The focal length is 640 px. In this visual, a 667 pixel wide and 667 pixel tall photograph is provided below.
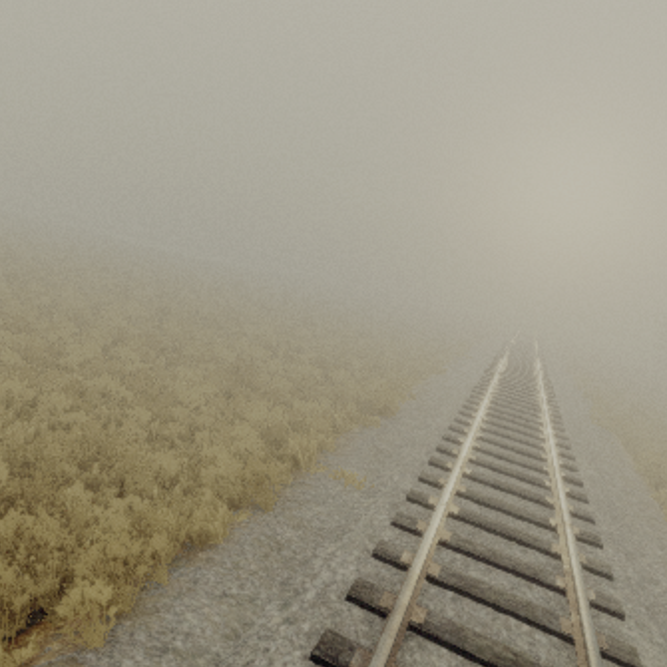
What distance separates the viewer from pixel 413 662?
18.6 ft

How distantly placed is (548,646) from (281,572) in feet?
8.17

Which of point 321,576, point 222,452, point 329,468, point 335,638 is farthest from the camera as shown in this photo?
point 329,468

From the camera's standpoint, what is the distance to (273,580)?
6.47 meters

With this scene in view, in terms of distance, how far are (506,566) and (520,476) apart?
4.32 meters

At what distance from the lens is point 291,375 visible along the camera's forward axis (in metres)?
17.5

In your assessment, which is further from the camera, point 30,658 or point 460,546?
point 460,546

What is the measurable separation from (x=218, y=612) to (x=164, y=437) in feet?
16.6

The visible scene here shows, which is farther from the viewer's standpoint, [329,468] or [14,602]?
[329,468]

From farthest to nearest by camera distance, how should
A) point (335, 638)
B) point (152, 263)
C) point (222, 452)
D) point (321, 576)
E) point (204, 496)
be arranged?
point (152, 263) > point (222, 452) > point (204, 496) > point (321, 576) > point (335, 638)

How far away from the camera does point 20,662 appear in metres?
4.53

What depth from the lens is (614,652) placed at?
22.5 feet

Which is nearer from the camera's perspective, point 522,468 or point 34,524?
point 34,524

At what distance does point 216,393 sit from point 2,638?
27.4 ft

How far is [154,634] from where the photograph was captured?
5095mm

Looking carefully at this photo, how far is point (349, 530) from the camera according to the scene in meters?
7.94

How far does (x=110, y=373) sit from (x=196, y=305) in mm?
12778

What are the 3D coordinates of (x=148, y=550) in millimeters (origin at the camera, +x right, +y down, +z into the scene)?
(-1699, 1932, 5826)

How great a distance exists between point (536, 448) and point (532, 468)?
7.01 feet

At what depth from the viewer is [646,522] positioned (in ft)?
40.9
